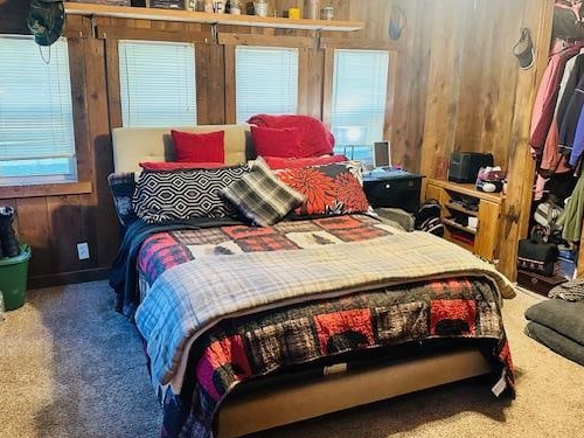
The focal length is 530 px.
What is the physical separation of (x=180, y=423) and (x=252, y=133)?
2.34 metres

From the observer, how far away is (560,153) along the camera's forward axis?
370 centimetres

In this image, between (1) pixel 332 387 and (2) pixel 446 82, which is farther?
(2) pixel 446 82

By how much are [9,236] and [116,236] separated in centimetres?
79

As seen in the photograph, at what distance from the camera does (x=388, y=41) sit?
4.54m

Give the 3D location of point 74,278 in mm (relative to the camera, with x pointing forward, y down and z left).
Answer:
(3930, 443, 1621)

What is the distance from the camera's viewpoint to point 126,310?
121 inches

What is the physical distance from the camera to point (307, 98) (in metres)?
4.38

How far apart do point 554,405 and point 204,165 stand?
94.2 inches

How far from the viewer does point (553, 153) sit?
12.2 feet

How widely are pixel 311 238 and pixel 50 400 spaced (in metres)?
1.50

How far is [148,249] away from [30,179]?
58.7 inches

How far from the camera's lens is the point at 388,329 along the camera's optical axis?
2232 millimetres

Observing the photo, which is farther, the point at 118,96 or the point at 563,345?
the point at 118,96

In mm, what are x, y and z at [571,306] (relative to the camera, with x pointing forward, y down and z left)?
(3140, 504, -1611)

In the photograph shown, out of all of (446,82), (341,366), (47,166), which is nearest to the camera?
(341,366)

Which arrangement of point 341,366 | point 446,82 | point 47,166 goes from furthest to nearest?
point 446,82
point 47,166
point 341,366

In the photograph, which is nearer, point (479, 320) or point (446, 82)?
point (479, 320)

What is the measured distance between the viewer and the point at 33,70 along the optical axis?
3.52 meters

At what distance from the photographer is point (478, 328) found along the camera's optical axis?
2.42 m

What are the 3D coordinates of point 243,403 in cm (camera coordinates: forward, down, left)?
(206, 71, 19)

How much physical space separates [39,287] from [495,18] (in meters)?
4.23

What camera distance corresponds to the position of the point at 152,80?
3.85 metres
